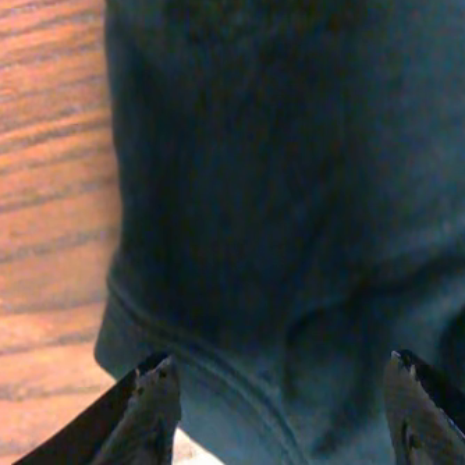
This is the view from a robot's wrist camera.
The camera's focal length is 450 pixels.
the dark cloth at 419,142 separation from fingertips (centimeters) = 6.4
